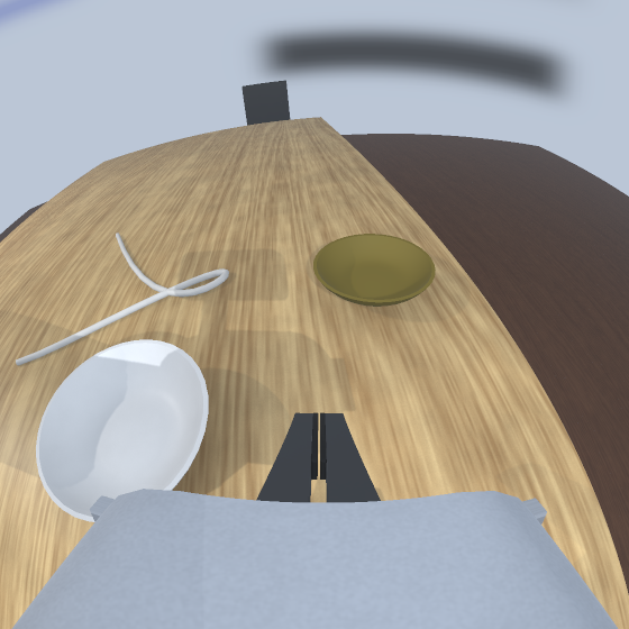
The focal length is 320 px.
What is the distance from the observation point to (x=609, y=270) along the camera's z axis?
1.39 m

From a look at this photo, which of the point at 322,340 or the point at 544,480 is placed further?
the point at 322,340

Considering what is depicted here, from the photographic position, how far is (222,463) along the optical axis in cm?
16.4

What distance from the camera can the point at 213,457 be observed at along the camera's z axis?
0.17m

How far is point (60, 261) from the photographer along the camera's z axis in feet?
1.26

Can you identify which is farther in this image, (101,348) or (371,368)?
(101,348)

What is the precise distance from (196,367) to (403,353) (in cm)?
13.7

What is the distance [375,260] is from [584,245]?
7.385 feet

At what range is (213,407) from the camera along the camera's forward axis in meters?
0.19

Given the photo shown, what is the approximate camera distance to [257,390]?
202 mm

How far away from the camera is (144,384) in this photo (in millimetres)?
199

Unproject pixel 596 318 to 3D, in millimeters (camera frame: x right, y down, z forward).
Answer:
(1355, 19, 1116)

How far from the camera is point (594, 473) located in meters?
0.64

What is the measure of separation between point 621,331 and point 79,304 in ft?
6.20

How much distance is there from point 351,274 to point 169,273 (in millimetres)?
191

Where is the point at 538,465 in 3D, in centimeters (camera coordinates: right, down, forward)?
(13.1, 8.8, 14.1)

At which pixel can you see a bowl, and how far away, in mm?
(121,425), 178 mm
